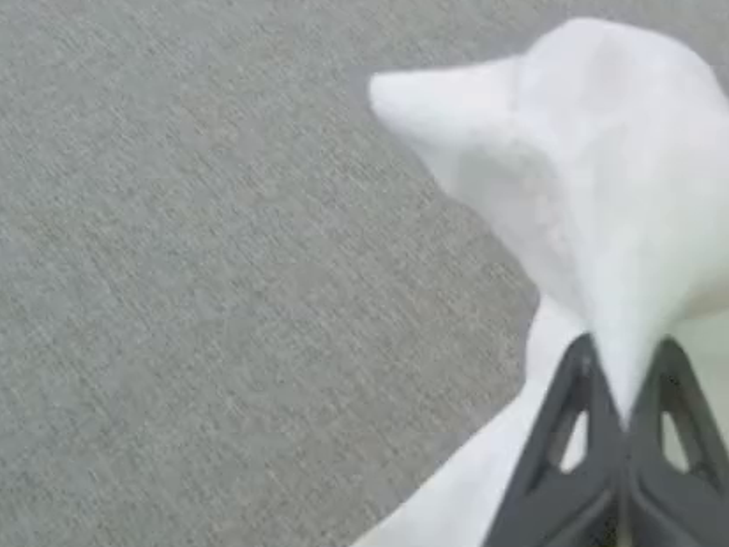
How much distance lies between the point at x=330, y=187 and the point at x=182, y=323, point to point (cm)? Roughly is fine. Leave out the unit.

6

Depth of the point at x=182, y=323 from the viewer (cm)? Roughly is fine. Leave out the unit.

28

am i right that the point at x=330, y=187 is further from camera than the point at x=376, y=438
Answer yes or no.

yes

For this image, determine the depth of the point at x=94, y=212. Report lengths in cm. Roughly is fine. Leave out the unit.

31

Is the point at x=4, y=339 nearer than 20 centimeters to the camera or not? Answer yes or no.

no

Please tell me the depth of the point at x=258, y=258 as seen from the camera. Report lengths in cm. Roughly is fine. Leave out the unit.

29

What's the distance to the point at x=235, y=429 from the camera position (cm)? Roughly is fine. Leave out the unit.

26

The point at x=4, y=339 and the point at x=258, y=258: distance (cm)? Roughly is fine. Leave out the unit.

7

